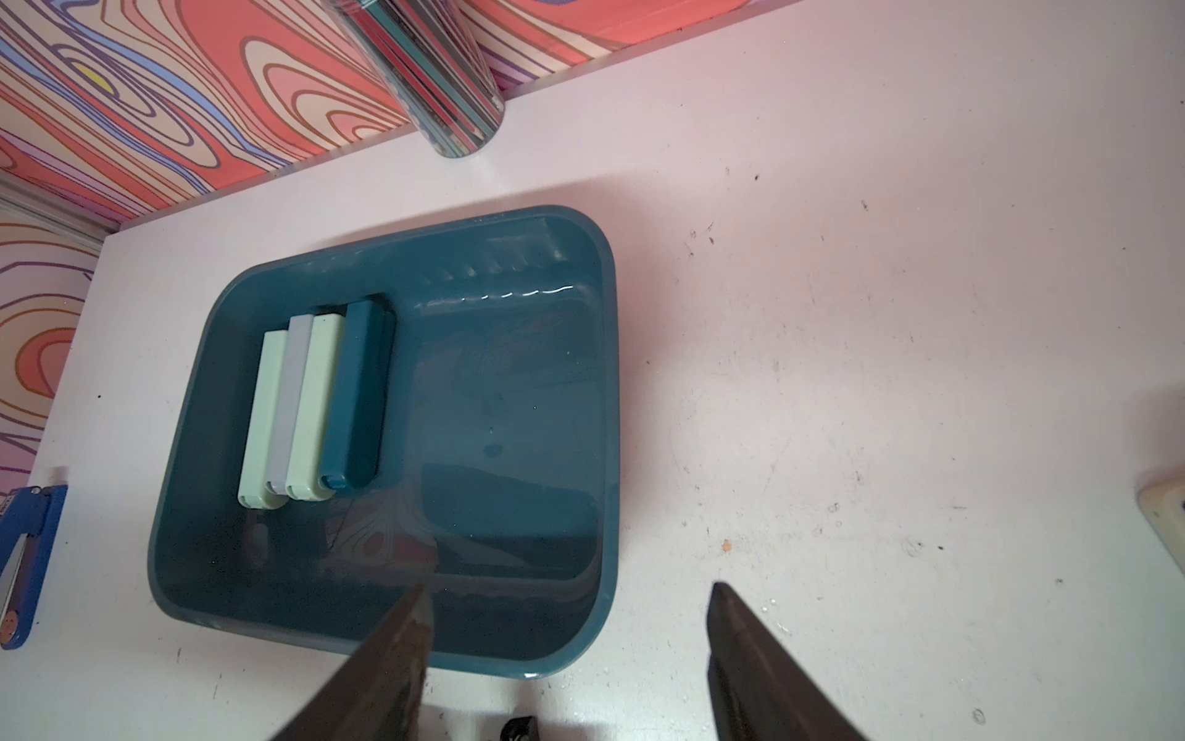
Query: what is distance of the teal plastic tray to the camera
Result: 30.5 cm
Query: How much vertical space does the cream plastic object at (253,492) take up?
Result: 3.1 cm
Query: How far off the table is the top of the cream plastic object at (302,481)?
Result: 3.3 cm
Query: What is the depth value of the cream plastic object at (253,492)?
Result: 34.0 cm
